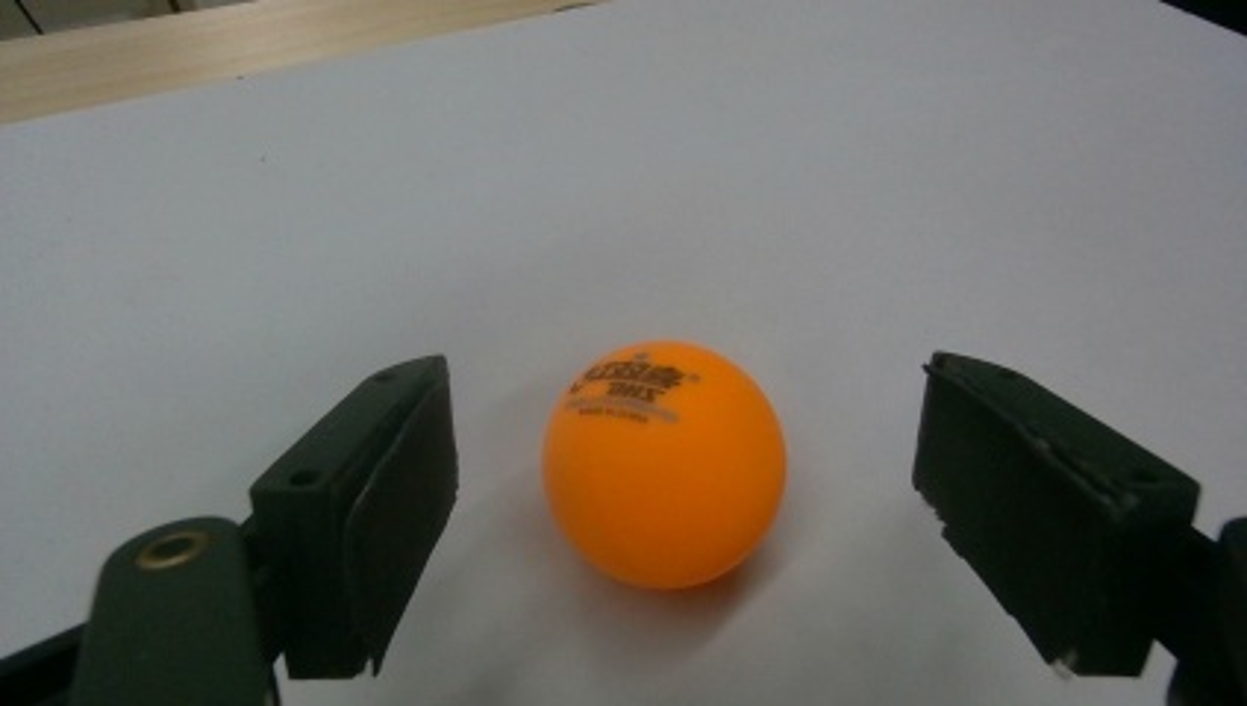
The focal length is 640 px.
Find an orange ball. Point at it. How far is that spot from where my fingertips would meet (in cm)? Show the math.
Where the fingertips would meet: pixel (678, 395), depth ≈ 11.4 cm
Orange ball: pixel (663, 436), depth ≈ 9.0 cm
Forward = object depth − fingertip depth = 9.0 − 11.4 = -2.4 cm
Right of the fingertips ≈ -0.4 cm
Down from the fingertips ≈ 0.4 cm
Total distance = √(forward² + right² + down²) = √((-2.4)² + (-0.4)² + 0.4²) = 2.5 cm
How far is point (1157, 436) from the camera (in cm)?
14.7
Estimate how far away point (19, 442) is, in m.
0.119
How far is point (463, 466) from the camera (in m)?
0.126
